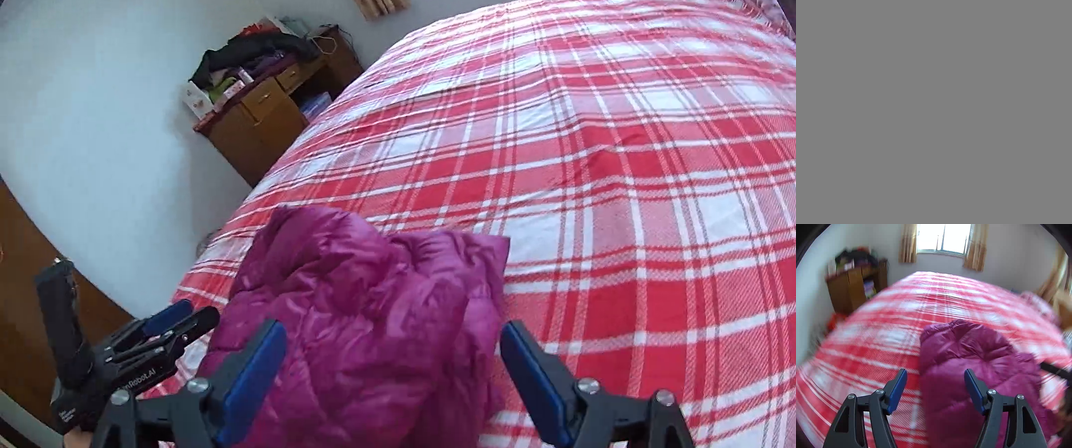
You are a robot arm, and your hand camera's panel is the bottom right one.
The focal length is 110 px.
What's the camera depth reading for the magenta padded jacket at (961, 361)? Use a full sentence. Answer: The magenta padded jacket at (961, 361) has a depth from the camera of 15.1 cm.
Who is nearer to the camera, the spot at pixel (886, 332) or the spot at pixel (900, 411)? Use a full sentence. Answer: In the depth comparison of the spot at pixel (886, 332) and the spot at pixel (900, 411), the closer one is the spot at pixel (900, 411).
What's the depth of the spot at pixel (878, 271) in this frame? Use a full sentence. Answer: By my estimate, the spot at pixel (878, 271) is 134.5 cm from the camera.
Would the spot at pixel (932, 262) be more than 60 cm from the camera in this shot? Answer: Yes.
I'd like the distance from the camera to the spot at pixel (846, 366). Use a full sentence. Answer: The spot at pixel (846, 366) is at a depth of 15.8 cm.
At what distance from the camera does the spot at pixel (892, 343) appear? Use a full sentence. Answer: Along the camera's viewing axis, the spot at pixel (892, 343) is 21.9 cm out.
